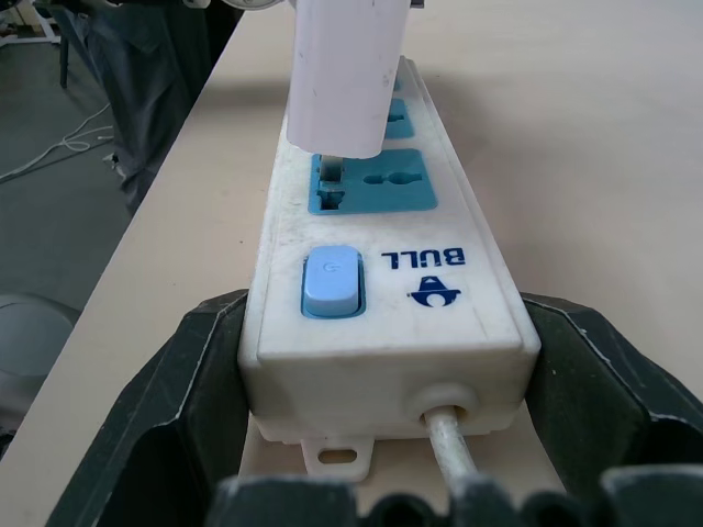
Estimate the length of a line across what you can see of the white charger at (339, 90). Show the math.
True size: about 2.1 cm
Edges: (290, 89), (392, 92)
Size in pixels = sqrt((392 - 290)^2 + (92 - 89)^2) = 102 px
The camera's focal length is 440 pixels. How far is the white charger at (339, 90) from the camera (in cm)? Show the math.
Distance from the camera = focal length * true size / size in pixels = 440 * 2.1 / 102 = 9.1 cm
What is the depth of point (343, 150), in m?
0.098
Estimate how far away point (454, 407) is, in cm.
8.4
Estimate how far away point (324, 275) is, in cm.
8.5
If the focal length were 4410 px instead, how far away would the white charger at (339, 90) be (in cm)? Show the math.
Distance from the camera = focal length * true size / size in pixels = 4410 * 2.1 / 102 = 90.8 cm
